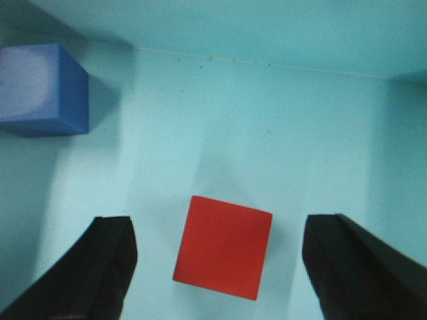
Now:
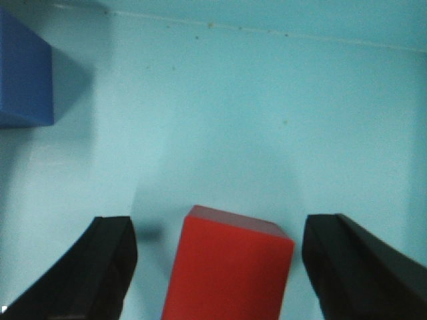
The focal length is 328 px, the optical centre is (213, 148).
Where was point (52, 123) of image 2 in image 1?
[87, 132]
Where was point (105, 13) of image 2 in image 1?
[130, 48]
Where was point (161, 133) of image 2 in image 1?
[172, 140]
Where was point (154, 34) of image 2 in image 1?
[167, 64]
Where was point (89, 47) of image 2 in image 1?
[117, 74]
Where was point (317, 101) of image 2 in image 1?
[294, 116]
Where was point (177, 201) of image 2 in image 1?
[184, 193]
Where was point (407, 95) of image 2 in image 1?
[365, 111]
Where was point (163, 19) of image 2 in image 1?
[175, 53]
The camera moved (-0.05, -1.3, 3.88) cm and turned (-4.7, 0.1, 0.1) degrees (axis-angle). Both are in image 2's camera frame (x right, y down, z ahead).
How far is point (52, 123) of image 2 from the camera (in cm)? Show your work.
In image 1: (87, 132)
Lens distortion: small
With the camera's turn undone = (87, 132) rotated by (4.7, -0.1, -0.1) degrees = (85, 105)
Parallax in x = 85 − 52 = 33 px
Pixels from centre = 85 − 213 = -128 px
Depth = (focal length × move right − pixels from centre × move ahead) / parallax = (328 × (-0.05) − (-128) × 3.88) / 33 = (-16.4 − (-496.64)) / 33 = 480.24 / 33 = 14.6 cm
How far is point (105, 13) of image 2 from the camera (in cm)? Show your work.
In image 1: (130, 48)
Lens distortion: small
With the camera's turn undone = (130, 48) rotated by (4.7, -0.1, -0.1) degrees = (127, 18)
Parallax in x = 127 − 105 = 22 px
Pixels from centre = 127 − 213 = -86 px
Depth = (focal length × move right − pixels from centre × move ahead) / parallax = (328 × (-0.05) − (-86) × 3.88) / 22 = (-16.4 − (-333.68)) / 22 = 317.28 / 22 = 14.4 cm
